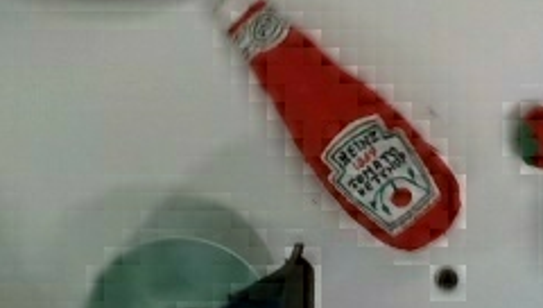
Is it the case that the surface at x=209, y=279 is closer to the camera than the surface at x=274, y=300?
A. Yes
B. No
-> B
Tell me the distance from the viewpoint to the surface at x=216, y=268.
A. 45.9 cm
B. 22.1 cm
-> A
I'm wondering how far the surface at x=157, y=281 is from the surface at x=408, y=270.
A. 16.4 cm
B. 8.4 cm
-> A
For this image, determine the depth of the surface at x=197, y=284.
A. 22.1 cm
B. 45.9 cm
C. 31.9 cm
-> B
